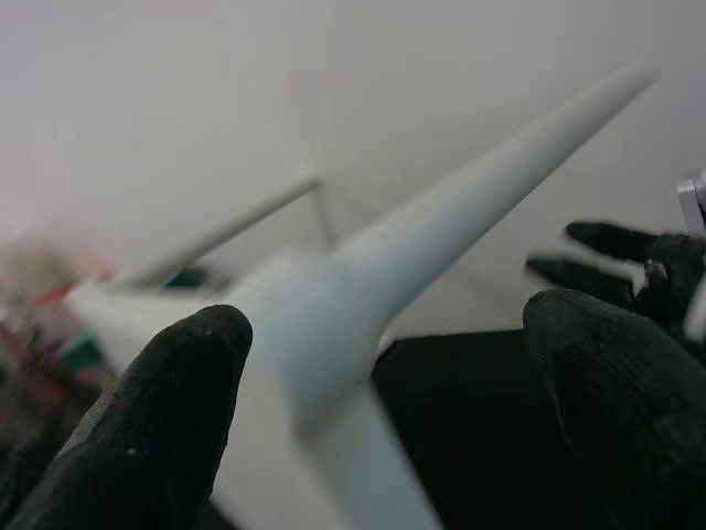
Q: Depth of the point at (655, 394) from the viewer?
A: roughly 6.2cm
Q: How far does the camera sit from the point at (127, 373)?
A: roughly 7.3cm
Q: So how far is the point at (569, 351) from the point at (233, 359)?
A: roughly 6.1cm
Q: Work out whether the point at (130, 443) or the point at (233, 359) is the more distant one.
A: the point at (233, 359)
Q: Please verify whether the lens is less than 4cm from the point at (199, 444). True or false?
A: false
